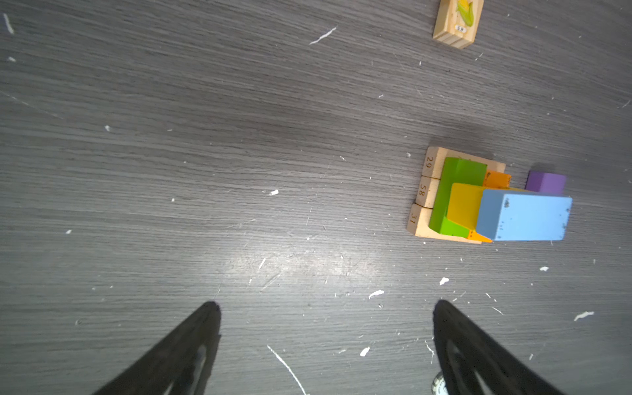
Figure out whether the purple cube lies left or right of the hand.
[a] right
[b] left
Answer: [a] right
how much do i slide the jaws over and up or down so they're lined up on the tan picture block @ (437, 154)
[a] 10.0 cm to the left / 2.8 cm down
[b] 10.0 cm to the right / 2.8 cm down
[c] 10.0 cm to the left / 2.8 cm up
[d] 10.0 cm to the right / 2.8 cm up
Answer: [d] 10.0 cm to the right / 2.8 cm up
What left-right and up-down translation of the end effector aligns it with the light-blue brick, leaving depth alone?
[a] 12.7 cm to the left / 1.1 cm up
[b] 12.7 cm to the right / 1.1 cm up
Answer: [b] 12.7 cm to the right / 1.1 cm up
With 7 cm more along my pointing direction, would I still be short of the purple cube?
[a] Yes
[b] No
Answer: [a] Yes
